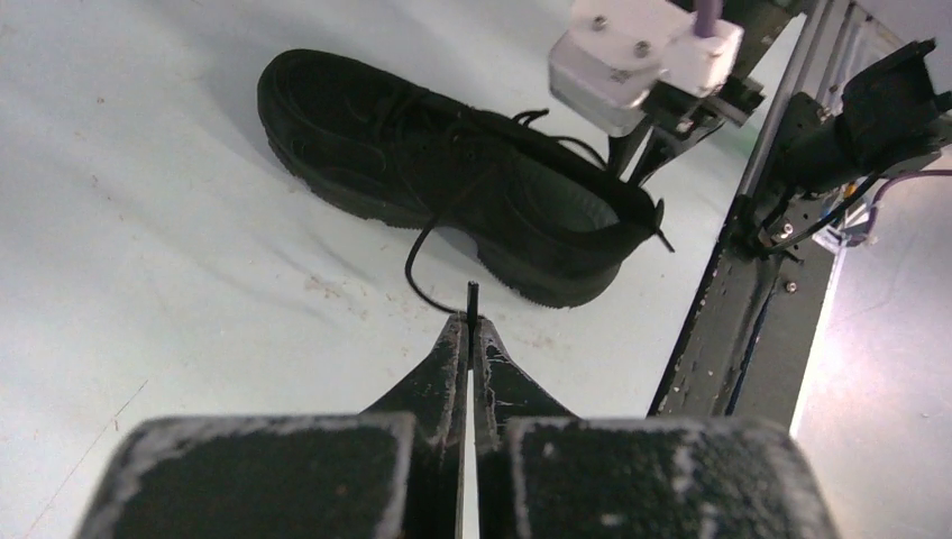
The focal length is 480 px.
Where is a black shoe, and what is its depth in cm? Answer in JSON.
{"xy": [414, 160], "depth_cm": 29.1}
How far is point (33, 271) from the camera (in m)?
0.29
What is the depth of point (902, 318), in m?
0.49
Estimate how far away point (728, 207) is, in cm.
46.7
